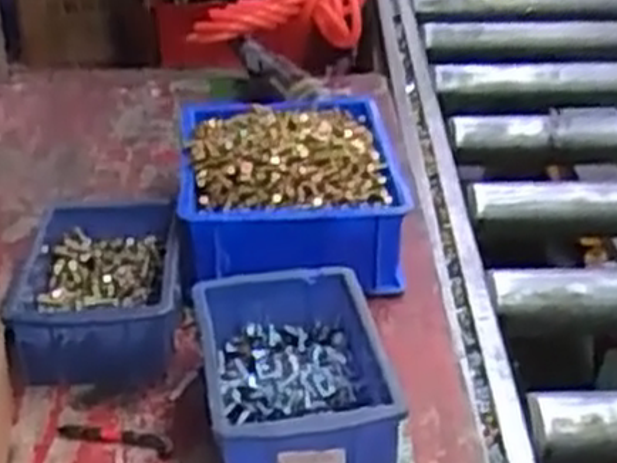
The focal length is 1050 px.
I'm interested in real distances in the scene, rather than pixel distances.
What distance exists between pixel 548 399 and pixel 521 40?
772 mm

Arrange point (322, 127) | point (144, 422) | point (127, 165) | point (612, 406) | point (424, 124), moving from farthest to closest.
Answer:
point (424, 124), point (127, 165), point (322, 127), point (612, 406), point (144, 422)

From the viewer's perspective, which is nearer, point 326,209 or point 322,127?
point 326,209

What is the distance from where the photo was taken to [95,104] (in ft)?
3.362

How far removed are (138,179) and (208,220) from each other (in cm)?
22.4

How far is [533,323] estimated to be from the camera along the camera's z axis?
79.1 centimetres

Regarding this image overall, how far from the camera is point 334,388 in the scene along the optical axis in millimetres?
567

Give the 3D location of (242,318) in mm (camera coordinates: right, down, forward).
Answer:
(-39, 51, 617)

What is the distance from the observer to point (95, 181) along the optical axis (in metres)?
0.891

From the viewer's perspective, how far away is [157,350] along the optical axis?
61.5cm

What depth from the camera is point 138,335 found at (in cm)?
60.3

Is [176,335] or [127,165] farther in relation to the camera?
[127,165]

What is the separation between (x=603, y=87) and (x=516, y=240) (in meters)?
0.325

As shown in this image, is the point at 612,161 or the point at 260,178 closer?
the point at 260,178

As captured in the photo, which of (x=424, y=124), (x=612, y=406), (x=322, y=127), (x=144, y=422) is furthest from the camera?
(x=424, y=124)

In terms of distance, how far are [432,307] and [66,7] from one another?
1.975 metres

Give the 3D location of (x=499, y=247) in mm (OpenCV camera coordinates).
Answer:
(169, 15, 937)

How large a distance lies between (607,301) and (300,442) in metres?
0.367

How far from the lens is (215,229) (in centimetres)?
65.4

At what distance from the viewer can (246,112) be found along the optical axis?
0.791 meters

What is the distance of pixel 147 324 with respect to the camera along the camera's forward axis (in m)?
0.597

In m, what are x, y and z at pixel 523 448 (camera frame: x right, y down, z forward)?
(0.125, 0.126, 0.612)

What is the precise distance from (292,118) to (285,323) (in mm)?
188
